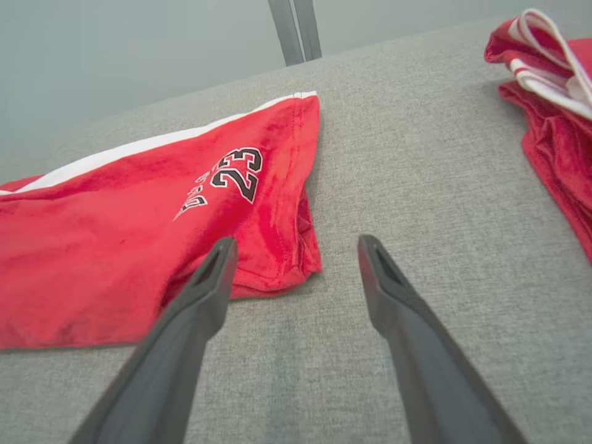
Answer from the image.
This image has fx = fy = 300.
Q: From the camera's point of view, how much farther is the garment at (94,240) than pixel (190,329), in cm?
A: Depth difference is 10.7 cm.
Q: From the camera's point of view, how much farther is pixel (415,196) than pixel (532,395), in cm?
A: Depth difference is 5.9 cm.
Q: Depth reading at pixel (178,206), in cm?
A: It's about 19.0 cm away.
